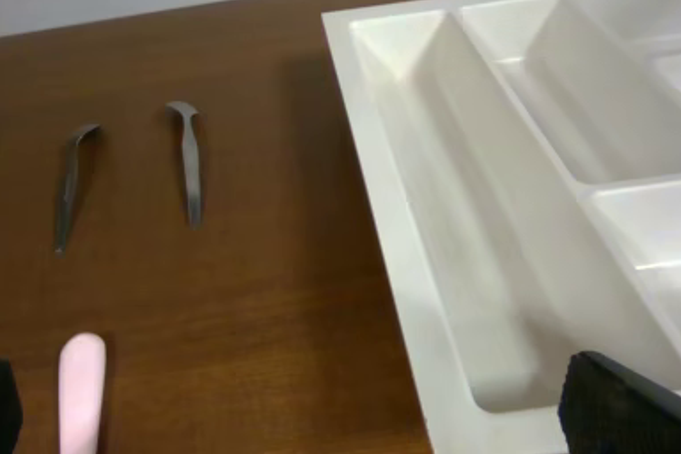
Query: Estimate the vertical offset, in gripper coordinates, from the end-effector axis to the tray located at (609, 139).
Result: 0.059 metres down
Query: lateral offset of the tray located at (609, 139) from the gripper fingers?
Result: 0.193 metres to the right
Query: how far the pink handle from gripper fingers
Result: Approximately 0.210 metres
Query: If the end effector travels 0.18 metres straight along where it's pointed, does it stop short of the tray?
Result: Yes
